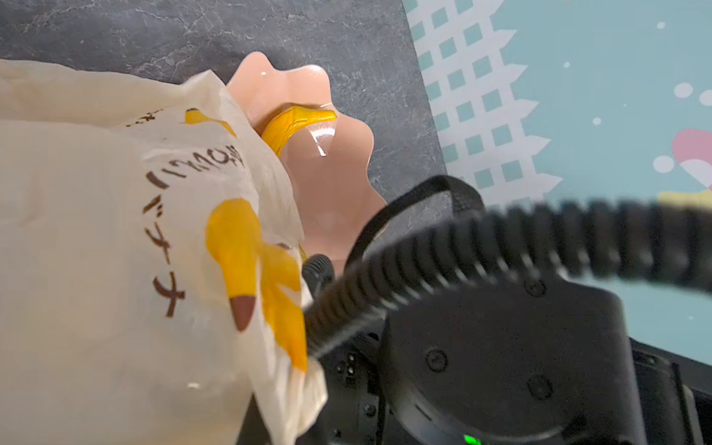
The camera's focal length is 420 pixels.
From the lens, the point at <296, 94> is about 46.3 centimetres away.
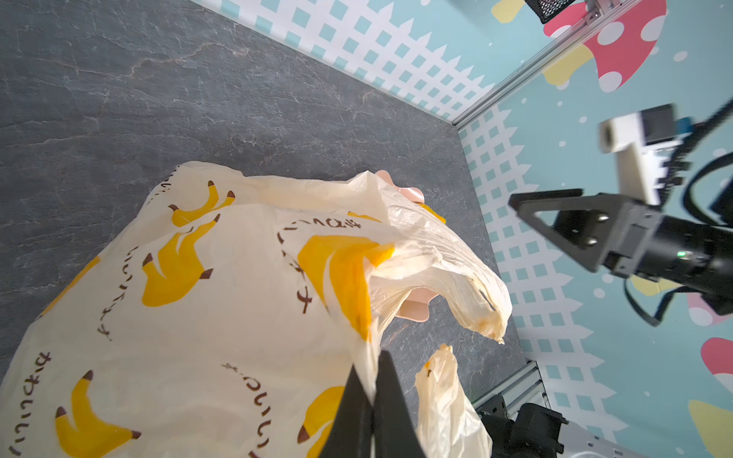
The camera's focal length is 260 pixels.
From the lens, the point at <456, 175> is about 77.2 centimetres away.
